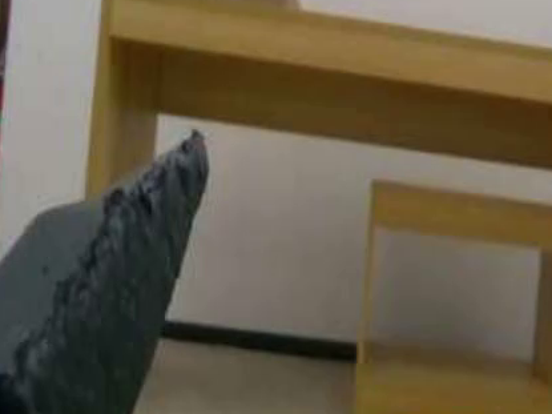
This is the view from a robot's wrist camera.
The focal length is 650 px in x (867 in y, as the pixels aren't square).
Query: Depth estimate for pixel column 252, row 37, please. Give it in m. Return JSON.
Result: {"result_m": 1.6}
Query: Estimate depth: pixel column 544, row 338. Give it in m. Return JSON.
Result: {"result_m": 1.8}
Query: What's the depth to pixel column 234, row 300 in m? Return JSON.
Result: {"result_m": 2.2}
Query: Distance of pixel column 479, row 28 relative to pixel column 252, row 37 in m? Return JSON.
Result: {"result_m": 0.9}
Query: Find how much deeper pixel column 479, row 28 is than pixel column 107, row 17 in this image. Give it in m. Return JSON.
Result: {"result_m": 0.5}
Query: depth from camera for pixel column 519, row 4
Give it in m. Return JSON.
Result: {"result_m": 2.1}
